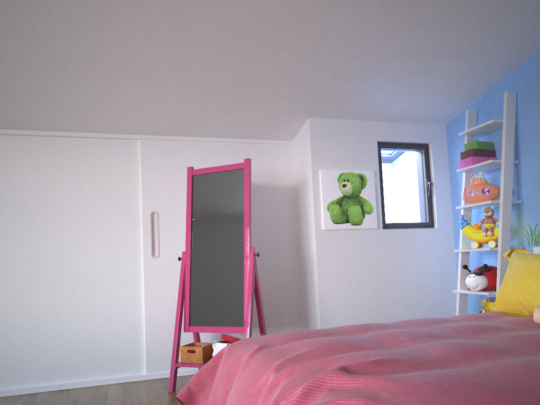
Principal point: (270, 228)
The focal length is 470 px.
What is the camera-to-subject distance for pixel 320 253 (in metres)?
3.39

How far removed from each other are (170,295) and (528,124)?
8.88 feet

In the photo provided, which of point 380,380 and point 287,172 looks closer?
point 380,380

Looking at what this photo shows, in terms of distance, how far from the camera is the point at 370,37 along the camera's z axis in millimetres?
2671

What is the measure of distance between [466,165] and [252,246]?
1.67 metres

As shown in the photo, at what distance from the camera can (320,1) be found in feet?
7.75

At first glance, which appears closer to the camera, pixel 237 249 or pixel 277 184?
pixel 237 249

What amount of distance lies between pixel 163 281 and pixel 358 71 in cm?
197

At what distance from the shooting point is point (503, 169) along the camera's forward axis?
305cm

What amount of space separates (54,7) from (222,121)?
4.51 feet

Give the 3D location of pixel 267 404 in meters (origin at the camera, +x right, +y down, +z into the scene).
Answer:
(-0.01, 0.54, 1.43)

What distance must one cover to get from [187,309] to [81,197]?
110 cm

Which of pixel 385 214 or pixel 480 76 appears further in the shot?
pixel 385 214

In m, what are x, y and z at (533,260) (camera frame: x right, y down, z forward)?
(1.30, 0.16, 2.30)

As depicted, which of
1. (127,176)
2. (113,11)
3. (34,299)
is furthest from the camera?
(127,176)

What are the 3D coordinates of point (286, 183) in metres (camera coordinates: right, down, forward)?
(0.13, -0.36, 3.75)

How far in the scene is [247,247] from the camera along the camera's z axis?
3.01 m

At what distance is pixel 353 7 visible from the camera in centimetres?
243

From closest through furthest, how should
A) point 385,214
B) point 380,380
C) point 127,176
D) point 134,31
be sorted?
point 380,380, point 134,31, point 127,176, point 385,214

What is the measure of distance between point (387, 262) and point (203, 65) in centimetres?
195

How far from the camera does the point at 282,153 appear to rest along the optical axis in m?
3.76

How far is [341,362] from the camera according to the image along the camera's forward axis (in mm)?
1478

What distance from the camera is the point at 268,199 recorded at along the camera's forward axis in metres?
3.69
